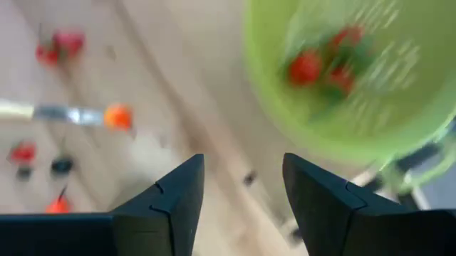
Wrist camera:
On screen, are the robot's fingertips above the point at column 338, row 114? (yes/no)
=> no
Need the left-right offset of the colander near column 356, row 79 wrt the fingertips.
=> right 3.9 inches
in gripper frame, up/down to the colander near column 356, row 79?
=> up 1.0 inches
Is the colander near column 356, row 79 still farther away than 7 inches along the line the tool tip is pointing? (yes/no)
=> no
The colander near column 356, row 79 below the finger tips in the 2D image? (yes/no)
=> no
